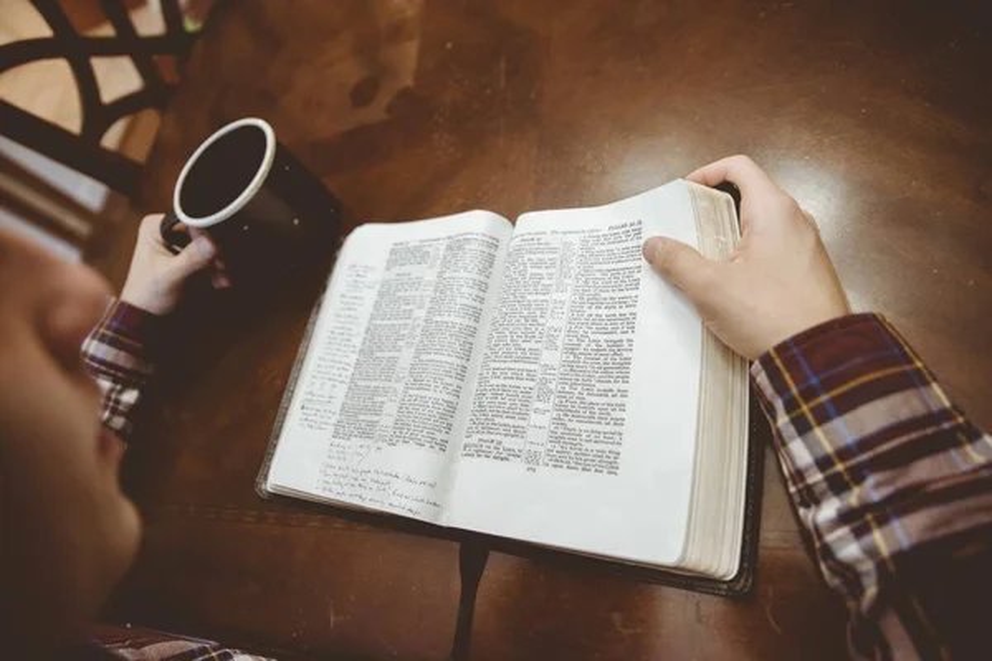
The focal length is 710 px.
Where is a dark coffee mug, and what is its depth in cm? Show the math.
Location: (252, 204)
Opposite edges: (184, 166), (333, 248)
Apparent size = √((333 - 184)² + (248 - 166)²) = 170 px
Physical size ≈ 12.4 cm
Distance = focal length · physical size / apparent size = 710 · 12.4 / 170 = 51.8 cm
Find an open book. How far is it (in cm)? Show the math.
Location: (528, 385)
Opposite edges: (300, 359), (746, 408)
Apparent size = √((746 - 300)² + (408 - 359)²) = 449 px
Physical size ≈ 26.9 cm
Distance = focal length · physical size / apparent size = 710 · 26.9 / 449 = 42.5 cm
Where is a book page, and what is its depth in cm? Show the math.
Location: (586, 387)
Opposite edges: (566, 546), (612, 205)
Apparent size = √((612 - 566)² + (546 - 205)²) = 344 px
Physical size ≈ 19.7 cm
Distance = focal length · physical size / apparent size = 710 · 19.7 / 344 = 40.7 cm
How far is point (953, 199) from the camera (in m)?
0.43
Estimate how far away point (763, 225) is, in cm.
40.1
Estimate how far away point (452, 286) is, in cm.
47.8
